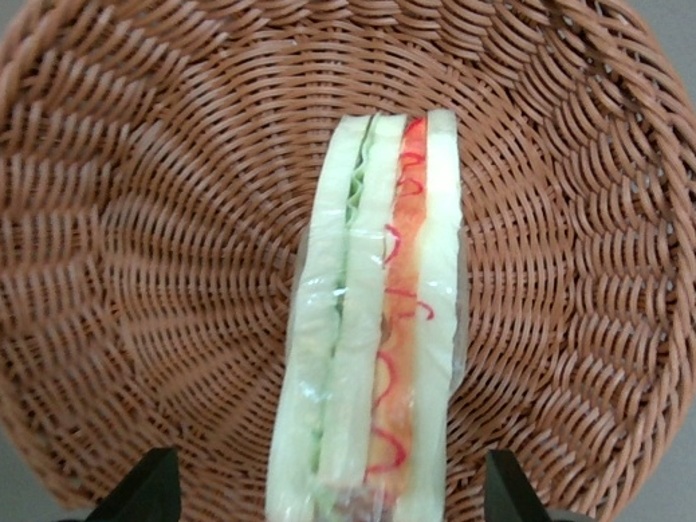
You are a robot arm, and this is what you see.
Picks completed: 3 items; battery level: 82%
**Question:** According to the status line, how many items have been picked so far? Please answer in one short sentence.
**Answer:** The number of items picked so far is 3.

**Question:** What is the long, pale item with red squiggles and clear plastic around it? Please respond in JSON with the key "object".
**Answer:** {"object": "wrapped sandwich"}

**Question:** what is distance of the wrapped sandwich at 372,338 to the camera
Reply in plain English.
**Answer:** From the lens, the wrapped sandwich at 372,338 is about 150 mm away.

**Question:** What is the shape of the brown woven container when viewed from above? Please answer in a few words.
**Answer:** Round.

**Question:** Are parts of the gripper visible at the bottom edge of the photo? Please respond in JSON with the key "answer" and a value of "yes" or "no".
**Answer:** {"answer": "yes"}

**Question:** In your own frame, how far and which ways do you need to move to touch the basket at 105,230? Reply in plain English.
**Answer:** In the end effector's own frame, reaching the basket at 105,230 takes a move of 114 mm left, 66 mm up and 92 mm forward.

